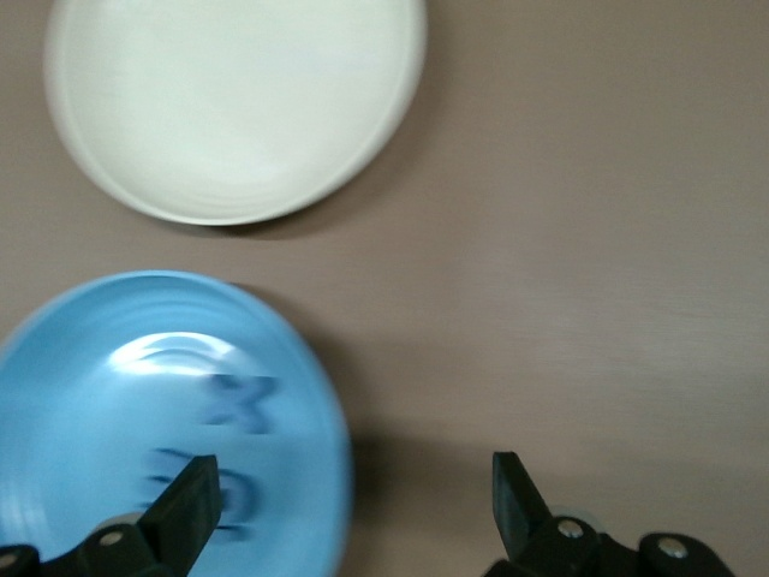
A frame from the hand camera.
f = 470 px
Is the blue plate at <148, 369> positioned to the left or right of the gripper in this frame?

Left.

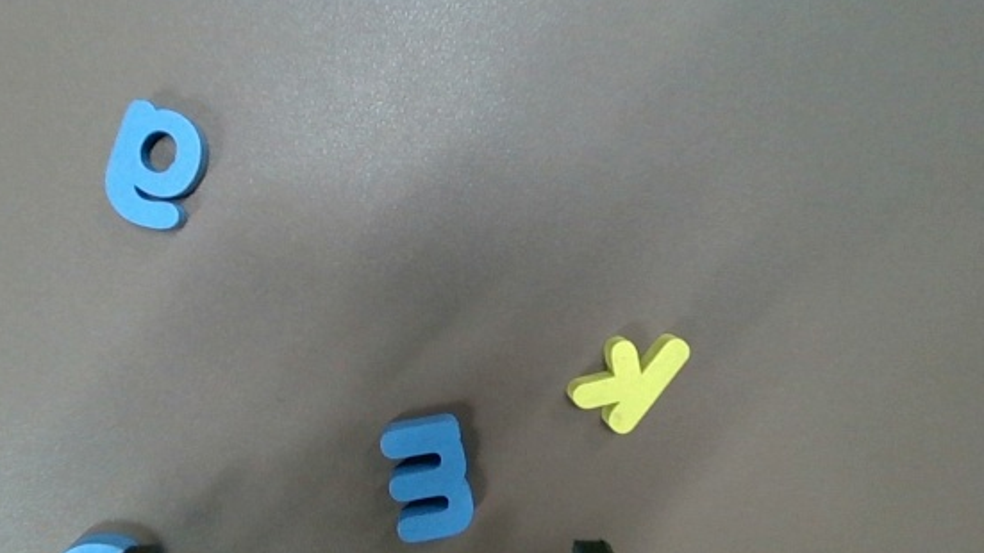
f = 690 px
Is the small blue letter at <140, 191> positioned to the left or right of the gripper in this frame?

Left.

